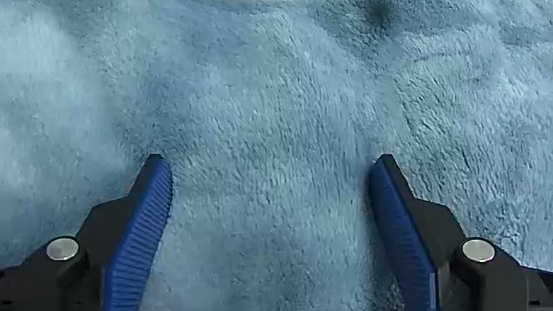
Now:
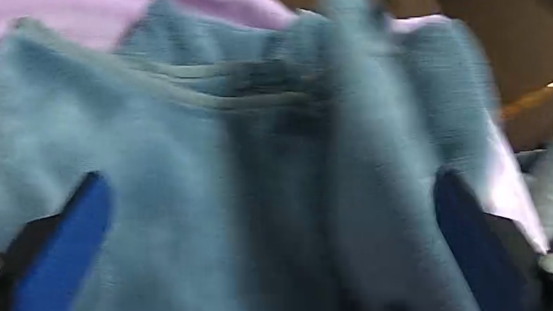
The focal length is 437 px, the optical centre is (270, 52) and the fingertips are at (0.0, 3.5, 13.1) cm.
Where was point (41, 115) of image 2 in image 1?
[7, 42]
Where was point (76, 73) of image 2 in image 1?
out of view
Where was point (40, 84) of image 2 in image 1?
[6, 6]
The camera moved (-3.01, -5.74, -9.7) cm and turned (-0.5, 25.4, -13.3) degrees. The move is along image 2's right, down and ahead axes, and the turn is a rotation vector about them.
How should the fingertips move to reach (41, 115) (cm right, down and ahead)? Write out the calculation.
Match in image 1: (7, 42)
Lens distortion: large, but it has little effect on this depth
With the camera's turn undone = (7, 42) rotated by (0.5, -25.4, 13.3) degrees = (-368, -92)
Shift in x = -368 - 41 = -409 px
Pixels from centre = -368 - 270 = -638 px
Depth = (focal length * move right - pixels from centre * move ahead) / shift = (437 * (-3.01) - (-638) * (-9.7)) / (-409) = (-1315.37 - 6188.6) / (-409) = -7503.97 / (-409) = 18.3 cm
Right of the camera ~ -10.7 cm
Down from the camera ~ 2.9 cm
From the fingertips = (right, down, depth) - fingertips = (-10.7, 2.9, 18.3) - (0.0, 3.5, 13.1) = (-10.7, -0.6, 5.2) cm
Is that point where the fingertips would close? no
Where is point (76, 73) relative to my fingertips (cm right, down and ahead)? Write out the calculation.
Match in image 1: out of view, so can't triangulate
Depth ~ 19.0 cm
Right of the camera ~ -9.1 cm
Down from the camera ~ 1.0 cm
From the fingertips = (right, down, depth) - fingertips = (-9.1, 1.0, 19.0) - (0.0, 3.5, 13.1) = (-9.1, -2.5, 5.9) cm
Is that point where the fingertips would close? no
